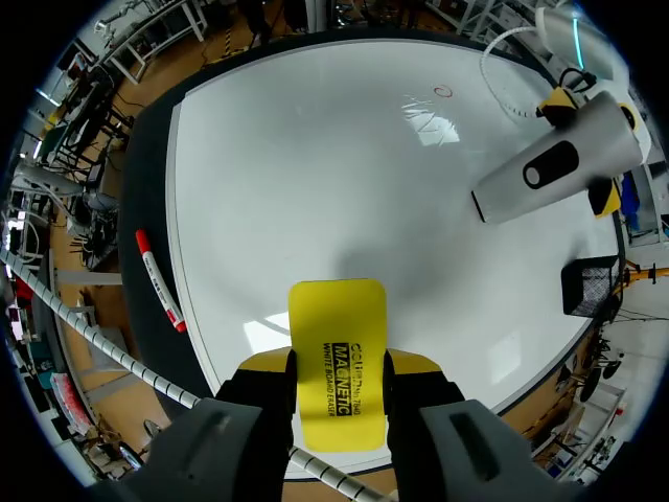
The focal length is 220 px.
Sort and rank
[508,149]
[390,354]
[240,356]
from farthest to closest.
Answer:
[508,149], [240,356], [390,354]

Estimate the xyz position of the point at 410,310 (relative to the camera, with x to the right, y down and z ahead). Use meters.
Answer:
(0.065, 0.050, 0.192)

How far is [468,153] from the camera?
207 millimetres

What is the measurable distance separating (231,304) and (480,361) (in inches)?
10.59

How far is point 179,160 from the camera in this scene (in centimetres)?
20.6

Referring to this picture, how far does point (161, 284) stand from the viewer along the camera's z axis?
19.0 centimetres

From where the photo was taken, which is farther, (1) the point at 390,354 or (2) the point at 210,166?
(2) the point at 210,166

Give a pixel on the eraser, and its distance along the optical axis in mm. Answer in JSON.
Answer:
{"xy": [337, 350], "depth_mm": 106}

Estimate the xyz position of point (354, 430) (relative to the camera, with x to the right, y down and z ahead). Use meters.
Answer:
(0.009, 0.100, 0.097)

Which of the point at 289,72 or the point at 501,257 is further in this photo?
the point at 289,72

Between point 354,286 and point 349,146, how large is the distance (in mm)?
158

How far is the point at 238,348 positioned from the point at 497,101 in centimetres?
48.8

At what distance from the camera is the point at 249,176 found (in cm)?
20.3

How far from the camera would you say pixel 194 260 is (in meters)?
0.196

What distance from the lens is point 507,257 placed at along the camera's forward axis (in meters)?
0.196

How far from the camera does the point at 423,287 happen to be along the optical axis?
0.194 metres

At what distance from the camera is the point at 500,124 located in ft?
0.698

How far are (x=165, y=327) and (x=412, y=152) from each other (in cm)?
34.6
